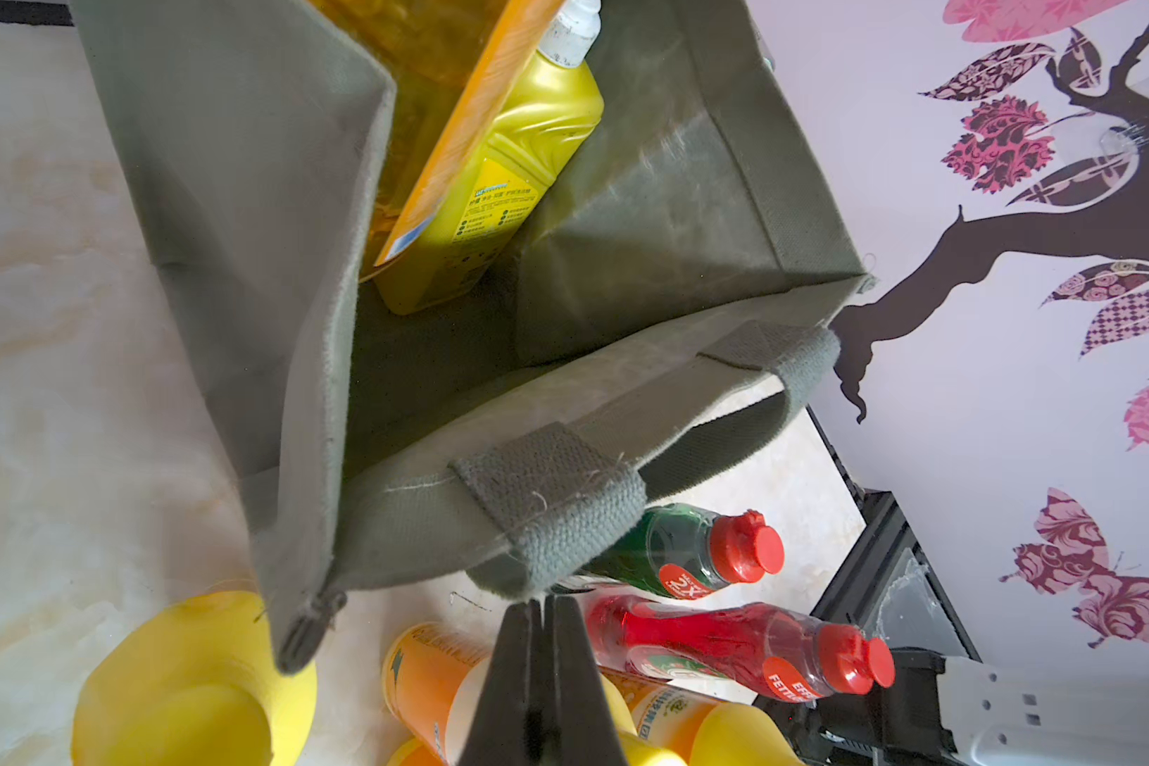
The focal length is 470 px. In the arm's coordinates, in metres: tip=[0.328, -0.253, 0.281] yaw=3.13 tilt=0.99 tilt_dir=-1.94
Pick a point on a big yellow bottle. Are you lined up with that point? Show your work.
Big yellow bottle: pixel (550, 115)
Where the gripper would land if it went straight down: (341, 609)
Offset right in the image ~ 0.036 m
Offset up in the image ~ 0.212 m
Image right, in the arm's axes = (cos(yaw), sin(yaw)) = (cos(3.13), sin(3.13)) = (-1.000, 0.012)
Image up, in the arm's axes = (-sin(yaw), cos(yaw)) = (-0.012, -1.000)
Move = offset right * image right + offset up * image up = 0.036 * (-1.000, 0.012) + 0.212 * (-0.012, -1.000) = (-0.039, -0.212) m
New position = tip + move = (0.328, -0.253) + (-0.039, -0.212) = (0.289, -0.465) m
Length of the move = sqrt((-0.039)**2 + (-0.212)**2) = 0.216 m
Lined up (within 0.02 m)? 0.216 >= 0.02, so no
